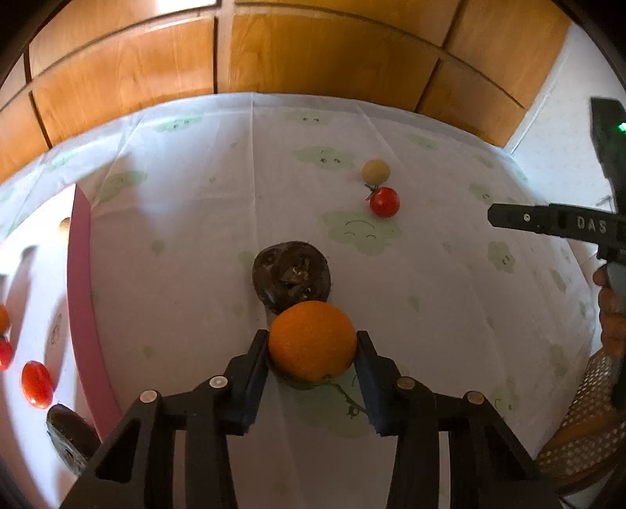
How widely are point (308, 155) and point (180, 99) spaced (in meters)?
0.269

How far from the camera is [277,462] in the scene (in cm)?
9.3

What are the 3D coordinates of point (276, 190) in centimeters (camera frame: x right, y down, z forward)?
(-2.8, -6.7, 18.4)

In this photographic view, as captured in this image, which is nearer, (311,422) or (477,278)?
(311,422)

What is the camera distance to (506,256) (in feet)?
0.696

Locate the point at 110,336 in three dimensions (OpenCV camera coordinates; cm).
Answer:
(-12.0, 3.8, 10.3)

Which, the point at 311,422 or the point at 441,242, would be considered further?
the point at 441,242

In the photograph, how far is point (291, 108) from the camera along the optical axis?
270mm

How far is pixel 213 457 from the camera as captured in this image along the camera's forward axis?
44 mm

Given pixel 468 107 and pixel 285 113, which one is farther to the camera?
pixel 468 107

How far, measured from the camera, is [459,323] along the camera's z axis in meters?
0.155

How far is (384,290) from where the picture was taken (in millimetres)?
157

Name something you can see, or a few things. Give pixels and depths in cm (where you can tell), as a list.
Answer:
- orange [312,341]: 9.4 cm
- pink tray [80,297]
- dark fruit [292,277]: 12.2 cm

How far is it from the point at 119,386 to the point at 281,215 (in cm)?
15.8

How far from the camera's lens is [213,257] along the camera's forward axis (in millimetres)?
144

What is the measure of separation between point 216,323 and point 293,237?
0.254 feet

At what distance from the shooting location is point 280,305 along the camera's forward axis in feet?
0.392

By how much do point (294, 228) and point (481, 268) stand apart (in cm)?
18.0
